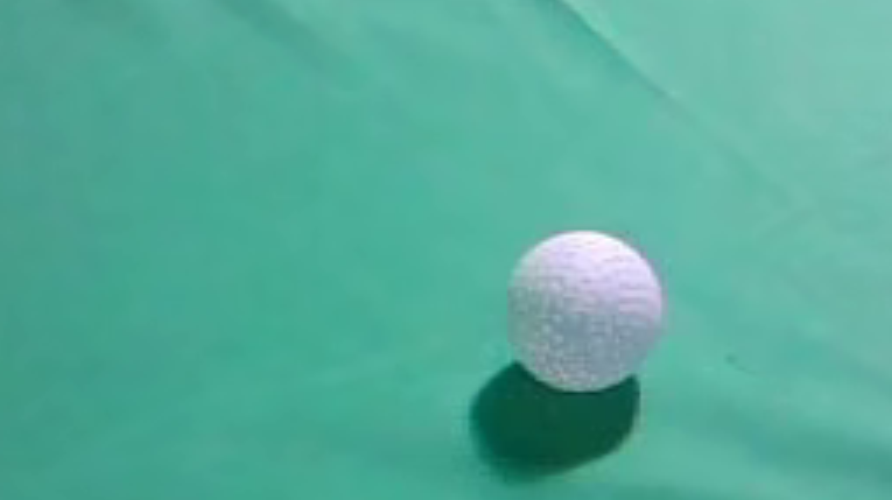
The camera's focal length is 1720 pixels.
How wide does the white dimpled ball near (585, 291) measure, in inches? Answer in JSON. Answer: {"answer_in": 1.5}
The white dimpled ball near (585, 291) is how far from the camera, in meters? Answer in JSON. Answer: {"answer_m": 0.416}
